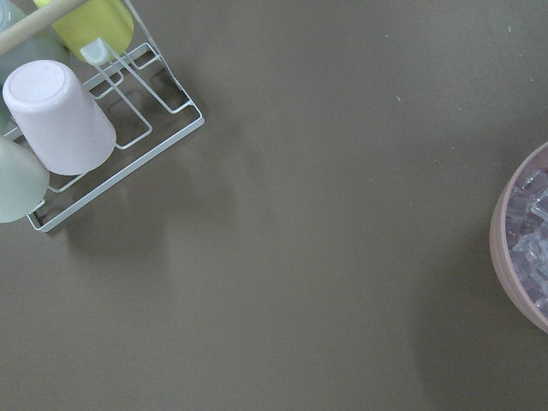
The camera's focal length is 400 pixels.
> Looking at this photo, what's the depth of the cup rack at pixel column 126, row 175 (cm)?
46.0 centimeters
> For this image, determine the depth of the spot at pixel column 53, row 350. Measure in cm.
41.8 centimeters
> what depth is the spot at pixel column 213, row 300 at
Measure in cm.
42.0 centimeters
> Camera-wise, the spot at pixel column 414, row 173 or the spot at pixel column 524, row 301, which is closer?
the spot at pixel column 524, row 301
> What's the depth to the spot at pixel column 356, row 206 (cm)?
43.6 centimeters
> distance camera the spot at pixel column 396, row 38
Measure in cm.
48.4 centimeters
